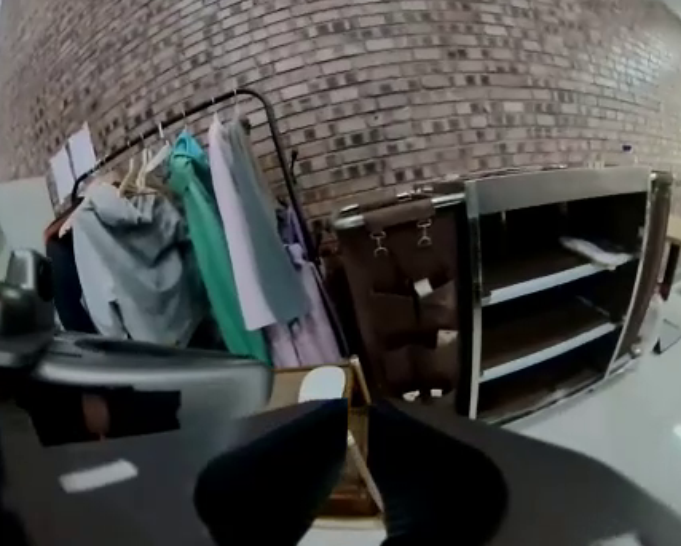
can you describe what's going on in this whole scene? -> a rack of clothes on hangers stands against a brick wall, next to a cart with open shelves and a brown hanging organizer with pockets. dark gripper parts fill the bottom of the view, with a box holding something white just behind them.
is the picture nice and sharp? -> no, it's a bit soft and blurry
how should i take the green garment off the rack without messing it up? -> lift it by its hanger and ease it out so it doesn't snag on the clothes beside it.
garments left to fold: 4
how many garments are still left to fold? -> there are 4 garments left to fold.
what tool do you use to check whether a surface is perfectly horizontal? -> a spirit level
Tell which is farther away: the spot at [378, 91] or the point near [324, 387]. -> the spot at [378, 91]
